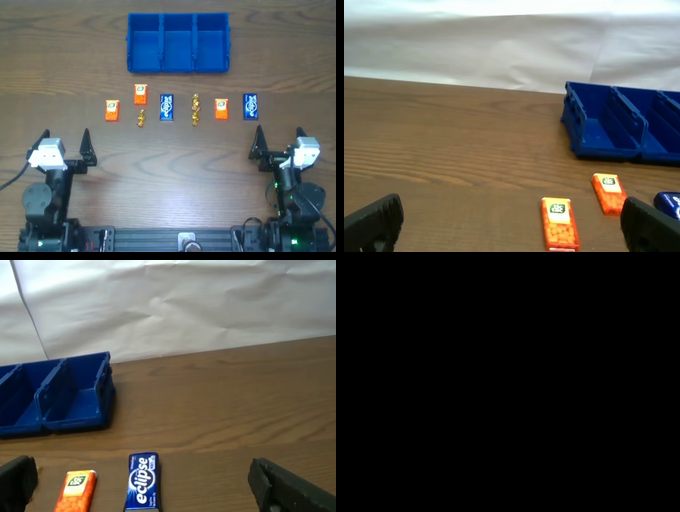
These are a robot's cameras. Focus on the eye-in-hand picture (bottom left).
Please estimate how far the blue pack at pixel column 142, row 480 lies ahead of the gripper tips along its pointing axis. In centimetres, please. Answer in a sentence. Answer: The remaining forward travel before the fingers are even with the blue pack at pixel column 142, row 480 is 10.4 centimetres.
